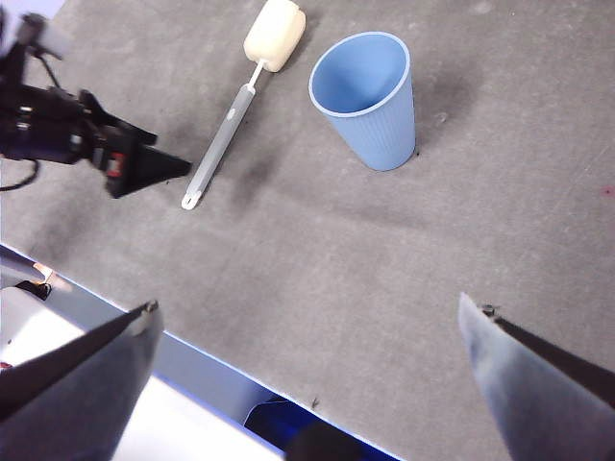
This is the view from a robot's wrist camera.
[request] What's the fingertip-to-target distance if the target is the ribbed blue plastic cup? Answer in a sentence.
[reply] The distance separating the ribbed blue plastic cup from the fingertips is 30.6 centimetres.
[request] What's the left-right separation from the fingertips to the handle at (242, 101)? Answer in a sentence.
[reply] The left/right gap between the gripper fingers and the handle measures 8.5 centimetres to the left.
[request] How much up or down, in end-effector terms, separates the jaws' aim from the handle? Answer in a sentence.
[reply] Viewed through the wrist-mounted camera, the handle is displaced vertically from the gripper's boresight by 2.8 centimetres up.
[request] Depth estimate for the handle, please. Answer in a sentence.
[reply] Along the camera's viewing axis, the handle is 51.7 centimetres out.
